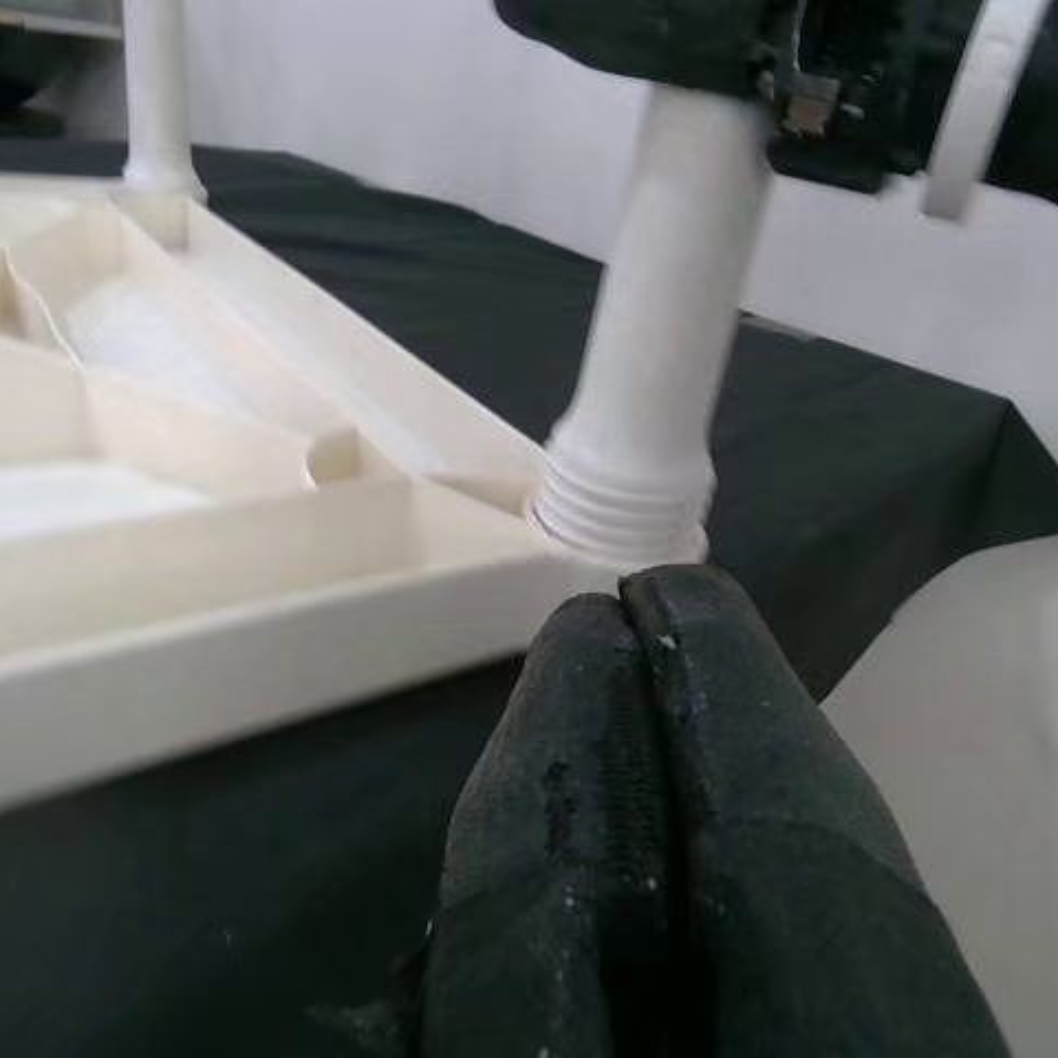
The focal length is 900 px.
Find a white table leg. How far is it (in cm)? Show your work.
Position in the image: (629, 483)
Opposite edges: (612, 563), (696, 92)
Size in pixels = sqrt((696 - 612)^2 + (563 - 92)^2) = 478 px
Actual size ≈ 12.8 cm
Depth = focal length * actual size / size in pixels = 900 * 12.8 / 478 = 24.1 cm
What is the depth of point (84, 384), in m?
0.303
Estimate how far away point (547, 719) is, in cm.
7.0
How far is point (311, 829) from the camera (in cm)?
18.9
